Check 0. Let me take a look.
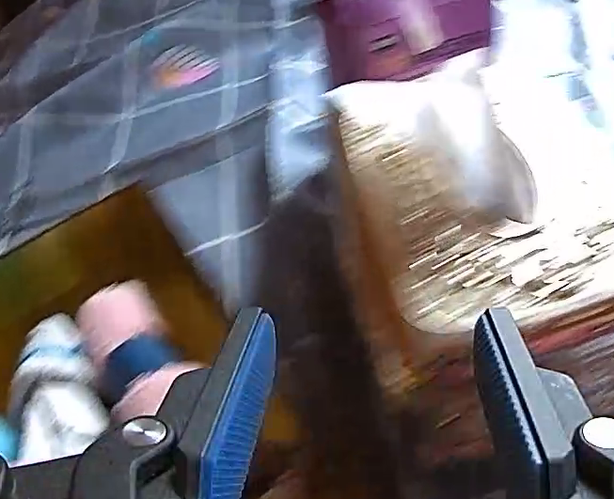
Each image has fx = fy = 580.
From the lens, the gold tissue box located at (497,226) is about 20.1 centimeters away.
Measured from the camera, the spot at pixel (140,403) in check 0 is 26.6 centimeters away.
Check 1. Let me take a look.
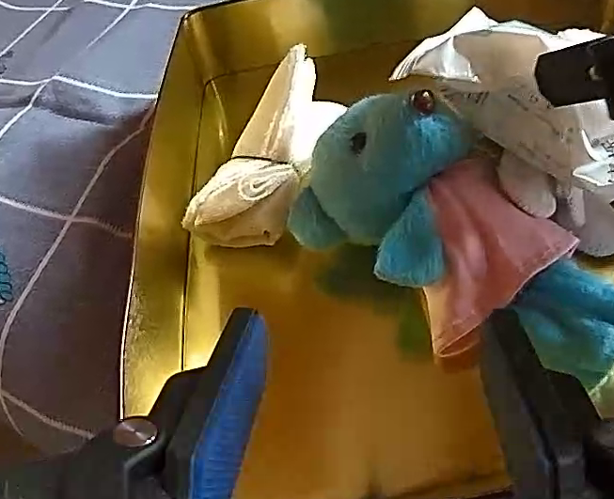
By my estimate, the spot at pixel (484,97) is 19.8 centimeters from the camera.
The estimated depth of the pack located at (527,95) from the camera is 18.6 centimeters.
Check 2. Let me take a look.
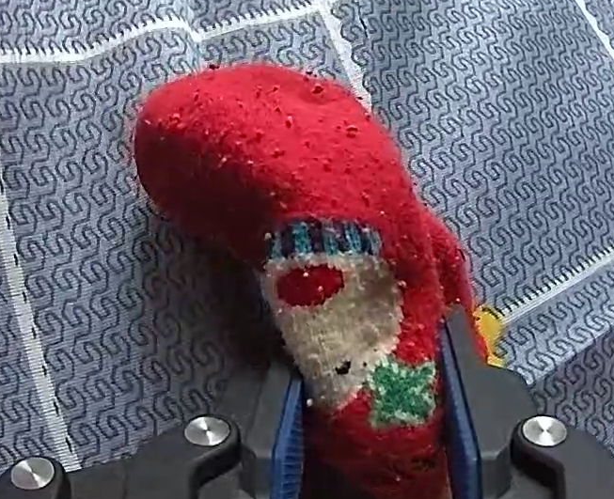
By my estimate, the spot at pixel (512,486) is 7.0 centimeters from the camera.
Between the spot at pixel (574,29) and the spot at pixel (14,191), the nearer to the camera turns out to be the spot at pixel (14,191).
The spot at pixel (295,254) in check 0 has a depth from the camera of 35.3 centimeters.
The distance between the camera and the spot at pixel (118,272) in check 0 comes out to 38.6 centimeters.
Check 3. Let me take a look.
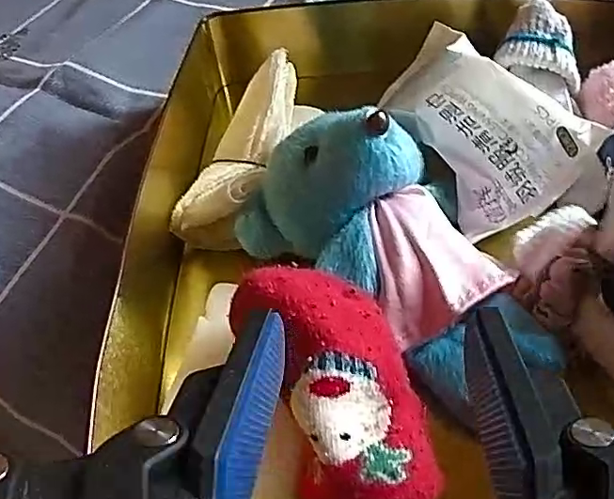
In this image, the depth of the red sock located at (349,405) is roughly 16.8 centimeters.
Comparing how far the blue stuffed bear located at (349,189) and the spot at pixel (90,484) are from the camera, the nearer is the spot at pixel (90,484).
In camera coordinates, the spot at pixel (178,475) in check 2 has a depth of 7.2 centimeters.
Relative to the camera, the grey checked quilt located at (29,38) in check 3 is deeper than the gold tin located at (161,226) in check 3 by 16.9 centimeters.
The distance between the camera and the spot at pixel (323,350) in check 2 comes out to 9.2 centimeters.
